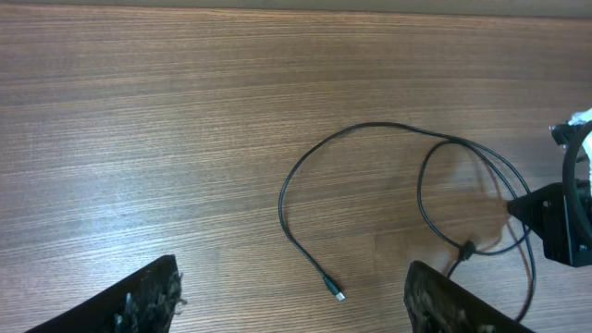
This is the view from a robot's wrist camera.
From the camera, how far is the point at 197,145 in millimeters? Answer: Around 323 mm.
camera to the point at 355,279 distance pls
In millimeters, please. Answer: Around 313 mm.
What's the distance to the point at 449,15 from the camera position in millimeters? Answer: Around 411 mm.
